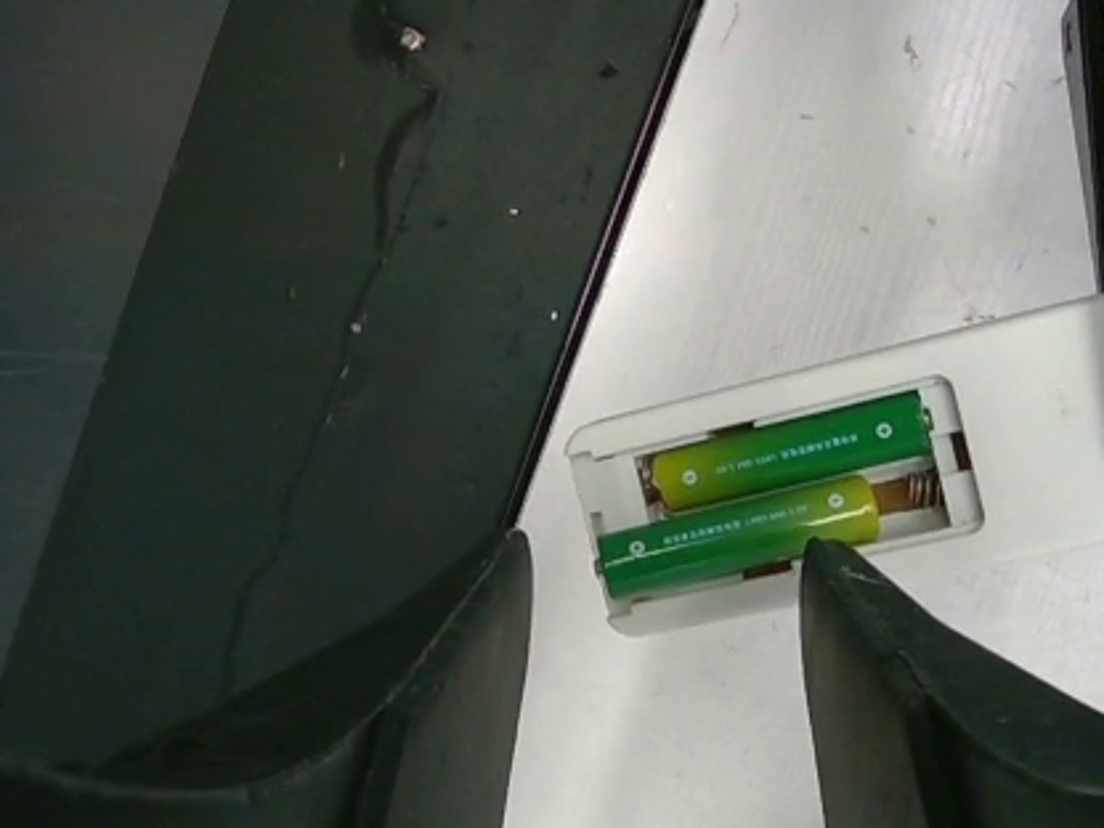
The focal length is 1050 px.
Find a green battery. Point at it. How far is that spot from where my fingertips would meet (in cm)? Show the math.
Where the fingertips would meet: pixel (661, 565), depth ~ 14.9 cm
Green battery: pixel (885, 431), depth ~ 15.6 cm
Ahead = object depth - fingertip depth = 15.6 - 14.9 = 0.7 cm
Right of the fingertips ~ 3.3 cm
Down from the fingertips ~ -1.9 cm
Total distance = sqrt(ahead**2 + right**2 + down**2) = sqrt(0.7**2 + 3.3**2 + (-1.9)**2) = 3.9 cm
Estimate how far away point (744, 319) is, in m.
0.332
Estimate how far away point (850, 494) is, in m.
0.157
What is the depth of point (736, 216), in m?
0.331
